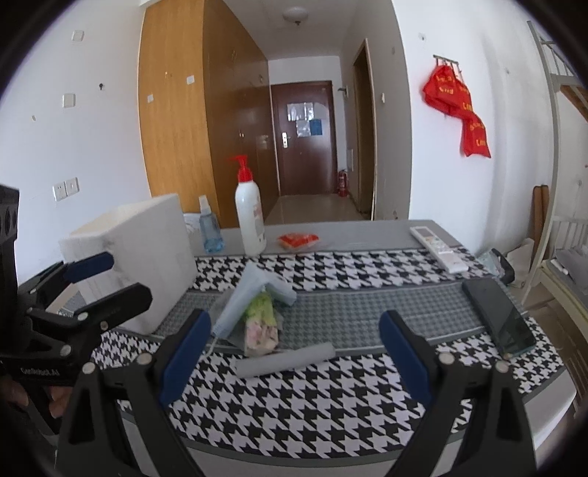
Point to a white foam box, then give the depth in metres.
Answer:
(136, 257), 0.237 metres

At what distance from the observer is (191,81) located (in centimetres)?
105.7

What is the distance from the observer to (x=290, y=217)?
2859mm

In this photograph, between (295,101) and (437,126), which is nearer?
(437,126)

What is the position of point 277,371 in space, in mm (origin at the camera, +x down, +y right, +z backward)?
(126, -18, -209)

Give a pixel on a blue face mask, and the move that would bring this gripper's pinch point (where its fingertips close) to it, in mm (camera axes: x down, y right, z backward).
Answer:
(244,297), offset (15, -55, -106)

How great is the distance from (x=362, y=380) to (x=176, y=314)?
274 mm

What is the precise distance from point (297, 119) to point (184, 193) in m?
2.682

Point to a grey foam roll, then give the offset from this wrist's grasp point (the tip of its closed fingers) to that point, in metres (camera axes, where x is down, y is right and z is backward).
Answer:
(285, 361), offset (0.078, -0.010, -0.080)

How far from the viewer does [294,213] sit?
3.015 metres

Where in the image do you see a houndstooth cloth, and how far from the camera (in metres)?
(331, 404), 0.173 metres

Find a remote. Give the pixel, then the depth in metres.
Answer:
(439, 248), 0.371 metres

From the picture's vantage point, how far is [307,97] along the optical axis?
121.73 inches

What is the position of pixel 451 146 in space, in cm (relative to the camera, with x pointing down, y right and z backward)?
(-64.0, 96.9, -102.9)

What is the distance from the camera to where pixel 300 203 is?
11.111ft

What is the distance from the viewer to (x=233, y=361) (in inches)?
8.86

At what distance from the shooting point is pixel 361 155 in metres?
2.489

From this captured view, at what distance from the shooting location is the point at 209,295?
13.48 inches

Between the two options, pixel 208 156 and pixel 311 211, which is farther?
pixel 311 211

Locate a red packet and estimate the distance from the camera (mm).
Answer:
[298, 240], 441 mm

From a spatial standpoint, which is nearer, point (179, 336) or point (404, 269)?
point (179, 336)

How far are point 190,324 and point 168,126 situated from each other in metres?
1.652

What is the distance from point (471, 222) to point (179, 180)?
6.913 feet
